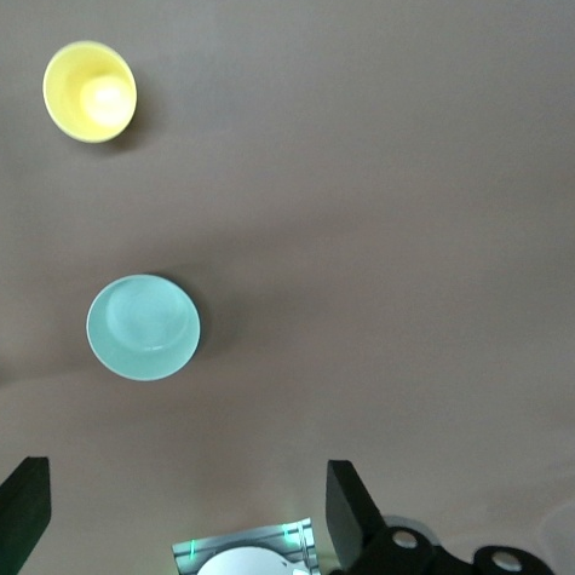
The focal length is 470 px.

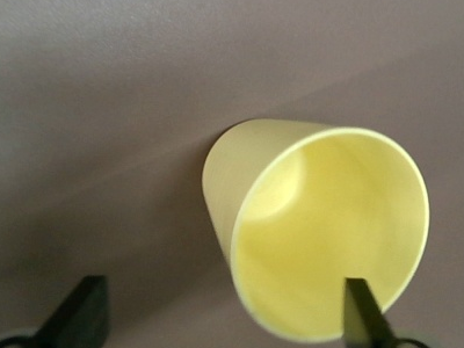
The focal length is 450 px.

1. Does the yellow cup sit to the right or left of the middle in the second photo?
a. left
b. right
b. right
